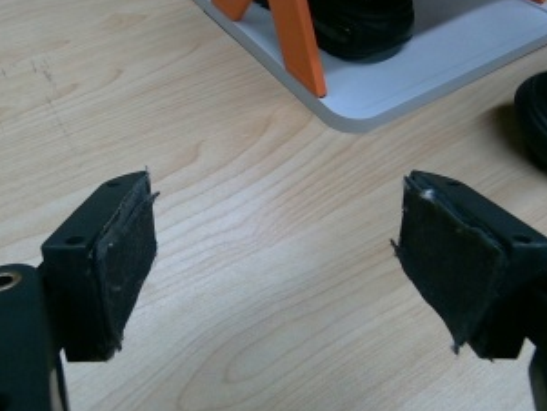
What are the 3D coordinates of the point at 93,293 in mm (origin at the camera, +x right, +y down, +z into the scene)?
(-33, 16, 71)

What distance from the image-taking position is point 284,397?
16.0cm

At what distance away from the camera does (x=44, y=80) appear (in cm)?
27.1

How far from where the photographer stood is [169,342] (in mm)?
170

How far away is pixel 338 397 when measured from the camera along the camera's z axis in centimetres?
16.2

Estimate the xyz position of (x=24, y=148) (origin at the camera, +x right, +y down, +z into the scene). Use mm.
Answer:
(-152, -35, 232)

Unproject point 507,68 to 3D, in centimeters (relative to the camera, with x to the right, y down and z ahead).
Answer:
(17.9, -10.5, 31.1)

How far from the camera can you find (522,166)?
0.814 feet

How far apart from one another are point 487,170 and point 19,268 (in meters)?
0.250

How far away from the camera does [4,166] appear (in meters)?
0.223

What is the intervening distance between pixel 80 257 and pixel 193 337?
0.376ft

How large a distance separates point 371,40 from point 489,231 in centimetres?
23.3

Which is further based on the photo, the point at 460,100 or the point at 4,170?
the point at 460,100

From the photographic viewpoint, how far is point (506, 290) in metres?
0.076

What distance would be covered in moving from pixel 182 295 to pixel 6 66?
0.759 feet

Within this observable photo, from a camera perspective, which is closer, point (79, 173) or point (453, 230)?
point (453, 230)

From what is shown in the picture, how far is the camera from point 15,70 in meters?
0.276

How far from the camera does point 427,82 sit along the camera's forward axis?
276 millimetres

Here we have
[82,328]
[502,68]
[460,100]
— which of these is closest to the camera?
[82,328]

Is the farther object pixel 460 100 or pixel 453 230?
pixel 460 100

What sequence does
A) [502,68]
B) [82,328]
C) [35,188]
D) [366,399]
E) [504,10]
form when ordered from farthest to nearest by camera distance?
[504,10]
[502,68]
[35,188]
[366,399]
[82,328]

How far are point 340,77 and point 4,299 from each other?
254 millimetres

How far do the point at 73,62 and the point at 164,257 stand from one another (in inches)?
7.30
